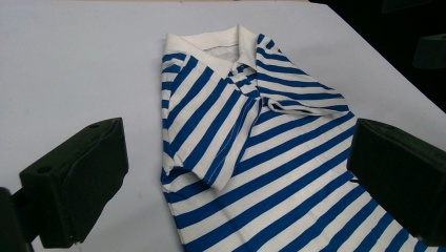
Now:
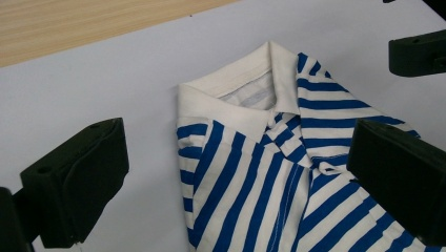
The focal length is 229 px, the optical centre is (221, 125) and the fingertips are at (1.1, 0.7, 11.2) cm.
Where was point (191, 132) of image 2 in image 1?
[173, 56]
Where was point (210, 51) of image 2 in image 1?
[193, 25]
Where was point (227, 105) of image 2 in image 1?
[202, 52]
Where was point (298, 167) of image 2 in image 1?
[251, 100]
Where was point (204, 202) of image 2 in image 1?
[178, 102]
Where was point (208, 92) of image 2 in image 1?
[189, 45]
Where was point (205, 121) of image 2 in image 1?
[185, 53]
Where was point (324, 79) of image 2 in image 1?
[277, 53]
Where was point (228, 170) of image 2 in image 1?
[198, 85]
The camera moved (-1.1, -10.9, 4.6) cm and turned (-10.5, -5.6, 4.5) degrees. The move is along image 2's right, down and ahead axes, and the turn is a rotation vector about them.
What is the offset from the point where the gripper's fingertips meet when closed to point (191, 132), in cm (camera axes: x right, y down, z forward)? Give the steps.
Same point in image 1: (173, 56)
Lens distortion: small
Corrected for the turn = (173, 56) rotated by (10.5, 5.6, -4.5) degrees = (186, 12)
Parallax in y = 12 - 132 = -120 px
Pixels from centre = 12 - 125 = -113 px
Depth = (focal length · move down - pixels from centre · move ahead) / parallax = (229 · (-10.9) - (-113) · 4.6) / (-120) = (-2496.1 - (-519.8)) / (-120) = -1976.3 / (-120) = 16.5 cm
Right of the camera = (x - centre x) · depth / focal length = (191 - 221) · 16.5 / 229 = -2.2 cm
Down from the camera = (y - centre y) · depth / focal length = (132 - 125) · 16.5 / 229 = 0.5 cm
Offset = (right, down, depth) - fingertips = (-2.2, 0.5, 16.5) - (1.1, 0.7, 11.2) = (-3.3, -0.2, 5.3) cm
Would the fingertips close on that exact spot? no
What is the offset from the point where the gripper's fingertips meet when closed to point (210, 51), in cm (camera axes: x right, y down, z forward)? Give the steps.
Same point in image 1: (193, 25)
Lens distortion: small
Corrected for the turn = (193, 25) rotated by (10.5, 5.6, -4.5) degrees = (204, -27)
Parallax in y = -27 - 51 = -78 px
Pixels from centre = -27 - 125 = -152 px
Depth = (focal length · move down - pixels from centre · move ahead) / parallax = (229 · (-10.9) - (-152) · 4.6) / (-78) = (-2496.1 - (-699.2)) / (-78) = -1796.9 / (-78) = 23.0 cm
Right of the camera = (x - centre x) · depth / focal length = (210 - 221) · 23.0 / 229 = -1.1 cm
Down from the camera = (y - centre y) · depth / focal length = (51 - 125) · 23.0 / 229 = -7.4 cm
Offset = (right, down, depth) - fingertips = (-1.1, -7.4, 23.0) - (1.1, 0.7, 11.2) = (-2.2, -8.1, 11.8) cm
Would the fingertips close on that exact spot? no
